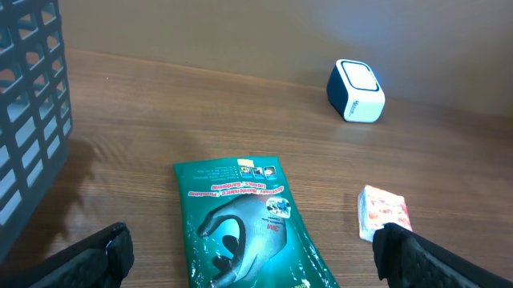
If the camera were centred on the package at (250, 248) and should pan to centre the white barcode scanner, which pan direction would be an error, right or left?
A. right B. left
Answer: B. left
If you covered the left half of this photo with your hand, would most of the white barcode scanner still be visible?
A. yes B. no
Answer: A. yes
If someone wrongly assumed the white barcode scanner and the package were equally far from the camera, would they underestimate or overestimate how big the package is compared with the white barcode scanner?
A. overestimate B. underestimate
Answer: A. overestimate
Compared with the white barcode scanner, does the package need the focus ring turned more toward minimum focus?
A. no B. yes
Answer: B. yes
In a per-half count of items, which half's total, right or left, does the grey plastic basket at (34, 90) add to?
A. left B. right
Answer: A. left
